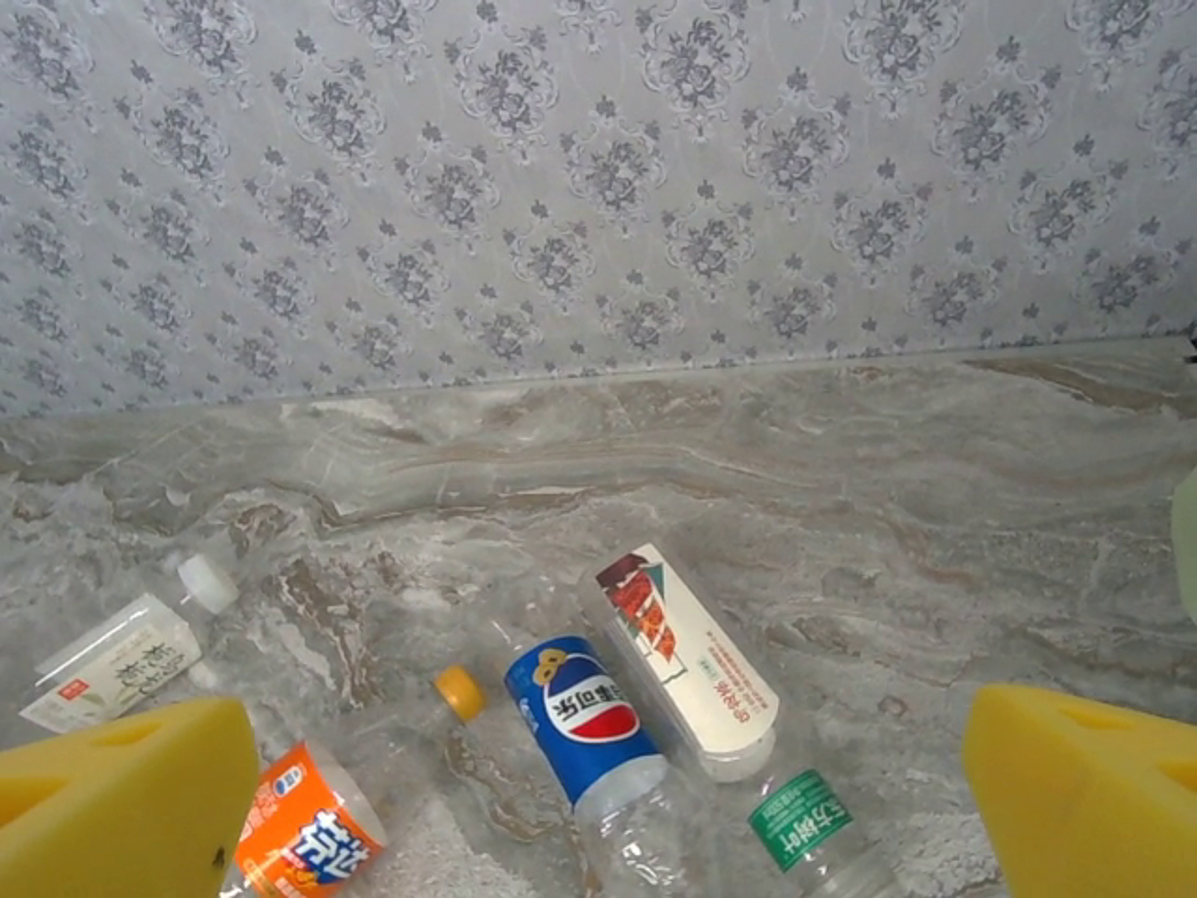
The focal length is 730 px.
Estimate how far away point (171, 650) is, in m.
0.463
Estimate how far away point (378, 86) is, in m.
0.456
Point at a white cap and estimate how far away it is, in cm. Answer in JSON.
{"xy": [210, 584], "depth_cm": 46.8}
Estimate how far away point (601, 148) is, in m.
0.474
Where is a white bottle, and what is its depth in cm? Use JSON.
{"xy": [109, 668], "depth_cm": 44.0}
